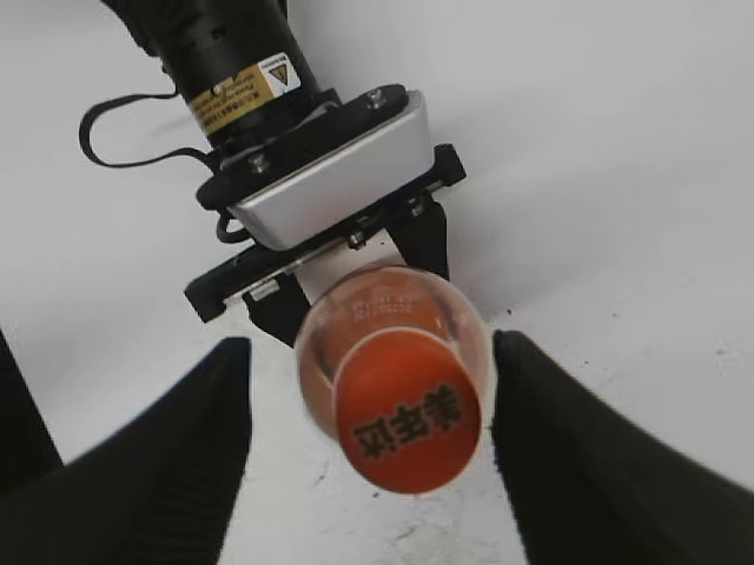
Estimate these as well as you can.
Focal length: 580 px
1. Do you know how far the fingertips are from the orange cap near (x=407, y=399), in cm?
0.9 centimeters.
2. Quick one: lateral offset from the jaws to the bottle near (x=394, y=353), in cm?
Right: 0.4 centimeters.
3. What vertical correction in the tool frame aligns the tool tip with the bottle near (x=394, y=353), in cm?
Up: 0.7 centimeters.
